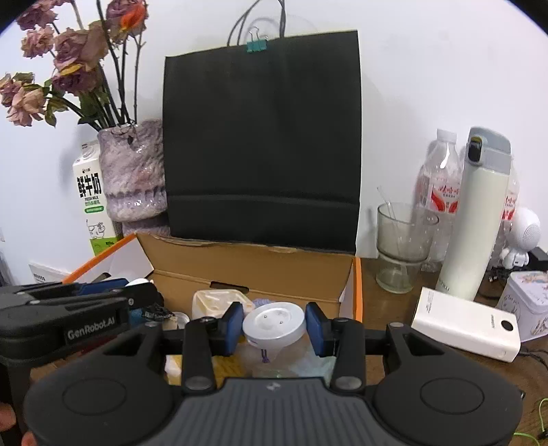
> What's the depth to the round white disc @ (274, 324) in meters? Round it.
Roughly 0.12 metres
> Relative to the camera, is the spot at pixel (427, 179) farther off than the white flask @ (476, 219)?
Yes
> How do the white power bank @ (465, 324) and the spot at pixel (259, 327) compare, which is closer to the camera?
The spot at pixel (259, 327)
